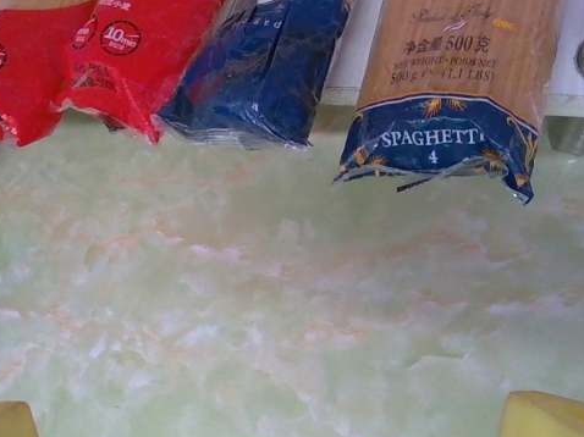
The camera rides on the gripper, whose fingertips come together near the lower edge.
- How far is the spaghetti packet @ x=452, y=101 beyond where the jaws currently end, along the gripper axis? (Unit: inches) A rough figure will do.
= 5
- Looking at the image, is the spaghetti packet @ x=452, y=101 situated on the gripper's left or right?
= right
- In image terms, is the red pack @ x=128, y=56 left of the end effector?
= Yes.
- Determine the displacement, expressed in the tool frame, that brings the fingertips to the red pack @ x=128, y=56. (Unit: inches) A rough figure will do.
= 3 left, 2 up and 7 forward
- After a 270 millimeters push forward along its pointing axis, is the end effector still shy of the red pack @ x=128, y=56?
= No.
